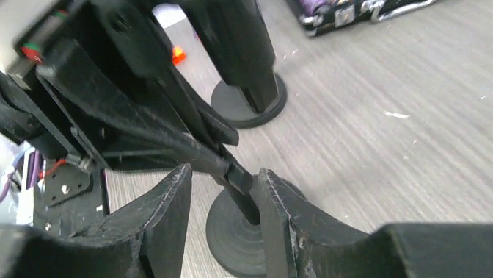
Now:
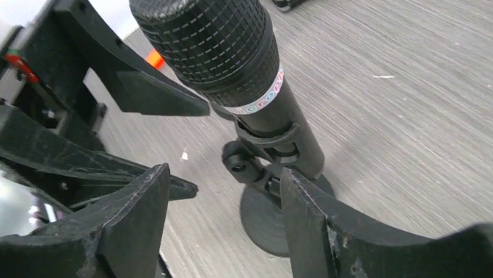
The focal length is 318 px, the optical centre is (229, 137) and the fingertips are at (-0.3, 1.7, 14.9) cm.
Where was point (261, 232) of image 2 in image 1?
[222, 244]
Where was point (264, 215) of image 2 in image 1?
[230, 226]
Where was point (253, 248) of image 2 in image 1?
[210, 260]
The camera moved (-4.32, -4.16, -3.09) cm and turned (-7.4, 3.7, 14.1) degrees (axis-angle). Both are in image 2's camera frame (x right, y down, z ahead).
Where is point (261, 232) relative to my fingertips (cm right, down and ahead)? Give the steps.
Match in image 1: (222, 244)
Lens distortion: small
Without the rotation = (222, 244) rotated by (7.4, -3.7, -14.1) degrees = (223, 201)
Parallax in x = 223 - 261 = -38 px
Pixels from centre = 223 - 229 = -6 px
Depth = (focal length * move right - pixels from centre * move ahead) / parallax = (318 * (-4.32) - (-6) * (-3.09)) / (-38) = (-1373.76 - 18.54) / (-38) = -1392.3 / (-38) = 36.6 cm
Right of the camera = (x - centre x) * depth / focal length = (261 - 229) * 36.6 / 318 = 3.7 cm
Down from the camera = (y - centre y) * depth / focal length = (232 - 137) * 36.6 / 318 = 10.9 cm
From the fingertips = (right, down, depth) - fingertips = (3.7, 10.9, 36.6) - (-0.3, 1.7, 14.9) = (4.0, 9.2, 21.7) cm
Between the fingers? no
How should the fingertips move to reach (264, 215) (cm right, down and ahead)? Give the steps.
Match in image 1: (230, 226)
Lens distortion: small
Without the rotation = (230, 226) rotated by (7.4, -3.7, -14.1) degrees = (226, 183)
Parallax in x = 226 - 264 = -38 px
Pixels from centre = 226 - 229 = -3 px
Depth = (focal length * move right - pixels from centre * move ahead) / parallax = (318 * (-4.32) - (-3) * (-3.09)) / (-38) = (-1373.76 - 9.27) / (-38) = -1383.03 / (-38) = 36.4 cm
Right of the camera = (x - centre x) * depth / focal length = (264 - 229) * 36.4 / 318 = 4.0 cm
Down from the camera = (y - centre y) * depth / focal length = (215 - 137) * 36.4 / 318 = 8.9 cm
From the fingertips = (right, down, depth) - fingertips = (4.0, 8.9, 36.4) - (-0.3, 1.7, 14.9) = (4.3, 7.2, 21.5) cm
Between the fingers? no
